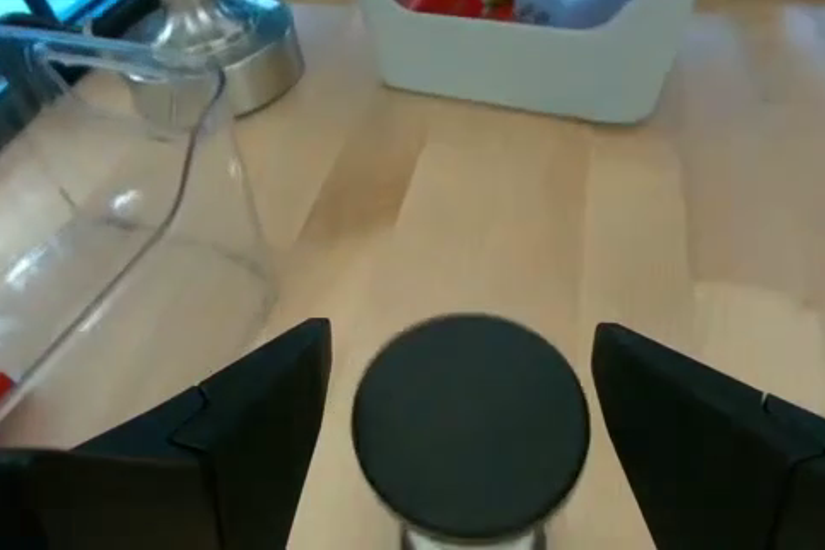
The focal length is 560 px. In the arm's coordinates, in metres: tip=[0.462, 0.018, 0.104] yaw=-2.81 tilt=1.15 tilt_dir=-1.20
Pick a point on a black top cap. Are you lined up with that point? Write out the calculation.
Black top cap: pixel (472, 422)
Going straight down, the gripper lands at: (460, 368)
Offset right in the picture ≈ 0.001 m
Offset up in the picture ≈ -0.012 m
Picture right, in the arm's axes = (cos(yaw), sin(yaw)) = (cos(-2.81), sin(-2.81)) = (-0.946, -0.326)
Picture up, in the arm's axes = (-sin(yaw), cos(yaw)) = (0.326, -0.946)
Move = offset right × picture right + offset up × picture up = 0.001 × (-0.946, -0.326) + (-0.012) × (0.326, -0.946) = (-0.005, 0.011) m
New position = tip + move = (0.462, 0.018) + (-0.005, 0.011) = (0.457, 0.029) m
Distance to move = √((-0.005)² + 0.011²) = 0.012 m
Lined up (within 0.02 m)? 0.012 < 0.02, so yes
